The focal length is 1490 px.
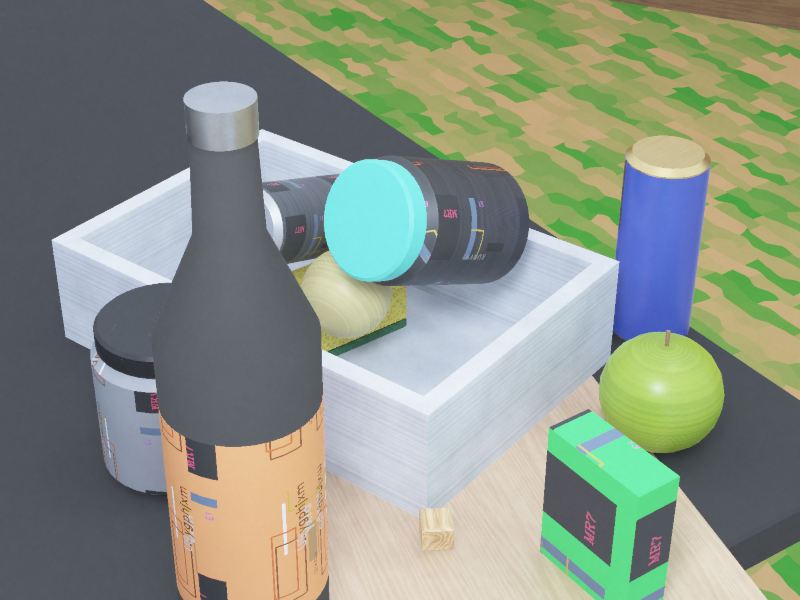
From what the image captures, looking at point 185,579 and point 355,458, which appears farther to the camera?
point 355,458

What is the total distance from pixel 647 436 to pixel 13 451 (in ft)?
1.233

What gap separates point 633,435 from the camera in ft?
2.850

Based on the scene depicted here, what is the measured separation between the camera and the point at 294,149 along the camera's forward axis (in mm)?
1060

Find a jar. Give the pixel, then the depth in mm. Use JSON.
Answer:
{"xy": [426, 221], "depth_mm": 856}

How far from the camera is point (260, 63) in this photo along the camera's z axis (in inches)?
53.81

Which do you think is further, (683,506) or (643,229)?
(643,229)

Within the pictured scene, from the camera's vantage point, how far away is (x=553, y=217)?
2.973 metres

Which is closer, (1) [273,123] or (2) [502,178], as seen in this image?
(2) [502,178]

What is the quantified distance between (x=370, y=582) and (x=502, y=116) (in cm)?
262.7

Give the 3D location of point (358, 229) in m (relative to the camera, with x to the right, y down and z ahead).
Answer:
(-0.024, -0.041, 0.873)

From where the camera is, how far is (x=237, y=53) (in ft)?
4.546

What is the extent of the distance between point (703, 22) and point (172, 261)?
3009mm

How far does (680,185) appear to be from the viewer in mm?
915

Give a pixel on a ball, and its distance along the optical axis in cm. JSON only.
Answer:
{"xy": [344, 299], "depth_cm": 90.4}

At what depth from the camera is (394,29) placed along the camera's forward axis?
377.0 centimetres

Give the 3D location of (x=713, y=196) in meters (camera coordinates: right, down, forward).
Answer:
(0.640, -0.211, 3.047)

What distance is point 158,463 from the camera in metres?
0.838

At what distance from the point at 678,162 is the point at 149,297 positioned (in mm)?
332
